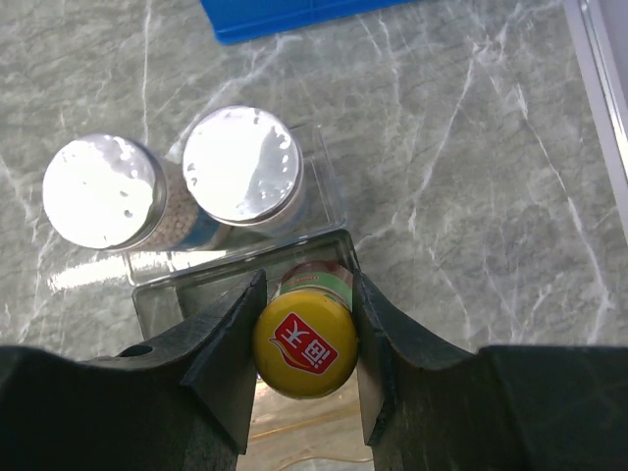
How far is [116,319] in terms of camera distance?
1.099 feet

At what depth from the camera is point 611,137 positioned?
342 millimetres

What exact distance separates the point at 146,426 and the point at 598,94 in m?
0.424

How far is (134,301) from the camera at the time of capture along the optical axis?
0.897 ft

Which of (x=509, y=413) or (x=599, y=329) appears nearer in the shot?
(x=509, y=413)

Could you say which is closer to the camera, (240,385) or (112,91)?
(240,385)

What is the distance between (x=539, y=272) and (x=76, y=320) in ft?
1.339

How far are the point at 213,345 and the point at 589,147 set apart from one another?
379 mm

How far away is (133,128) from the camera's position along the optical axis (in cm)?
34.0

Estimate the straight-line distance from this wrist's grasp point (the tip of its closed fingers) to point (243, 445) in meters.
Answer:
0.061

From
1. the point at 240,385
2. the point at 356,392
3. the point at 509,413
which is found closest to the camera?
the point at 509,413

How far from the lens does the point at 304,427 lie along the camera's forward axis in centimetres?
33.1

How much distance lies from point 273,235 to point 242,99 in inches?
4.89

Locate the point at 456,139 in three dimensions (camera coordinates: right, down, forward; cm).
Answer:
(11.9, -8.3, 33.9)

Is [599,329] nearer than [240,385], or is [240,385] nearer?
[240,385]

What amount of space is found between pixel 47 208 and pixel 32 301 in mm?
208

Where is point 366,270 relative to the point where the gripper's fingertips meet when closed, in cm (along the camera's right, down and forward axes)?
(4.4, 1.3, 18.6)

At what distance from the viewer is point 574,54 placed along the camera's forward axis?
0.341 m

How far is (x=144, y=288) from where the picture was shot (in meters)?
0.280

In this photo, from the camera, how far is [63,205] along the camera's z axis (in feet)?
0.603

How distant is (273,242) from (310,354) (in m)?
0.223

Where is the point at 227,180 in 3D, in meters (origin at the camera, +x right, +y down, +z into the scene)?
(-0.045, -0.025, 0.184)

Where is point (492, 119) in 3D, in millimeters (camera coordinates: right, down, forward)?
(151, -101, 339)

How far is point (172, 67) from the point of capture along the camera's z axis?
1.121 ft

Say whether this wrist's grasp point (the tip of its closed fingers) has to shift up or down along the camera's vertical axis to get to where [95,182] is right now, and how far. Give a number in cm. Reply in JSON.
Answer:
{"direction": "up", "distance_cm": 4.3}

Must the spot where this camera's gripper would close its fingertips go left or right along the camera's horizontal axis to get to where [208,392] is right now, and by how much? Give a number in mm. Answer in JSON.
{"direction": "left", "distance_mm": 17}

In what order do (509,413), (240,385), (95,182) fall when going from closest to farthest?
(509,413)
(240,385)
(95,182)
